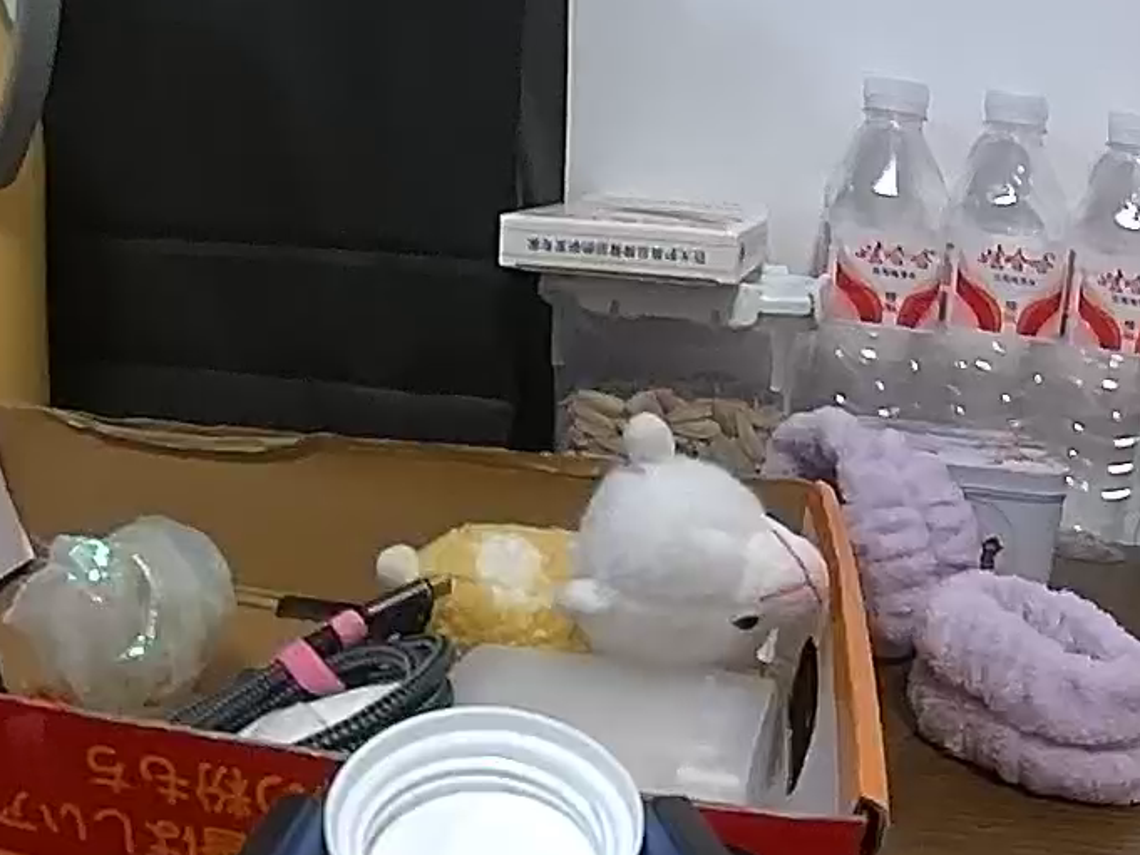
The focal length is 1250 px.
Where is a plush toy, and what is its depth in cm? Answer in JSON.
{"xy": [692, 574], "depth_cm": 29.5}
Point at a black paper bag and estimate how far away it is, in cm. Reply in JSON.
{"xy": [310, 67], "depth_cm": 54.5}
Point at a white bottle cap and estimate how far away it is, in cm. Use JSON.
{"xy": [477, 830], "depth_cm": 14.1}
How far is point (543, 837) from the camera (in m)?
0.140
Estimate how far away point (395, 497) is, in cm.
44.4
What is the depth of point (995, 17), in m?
0.562
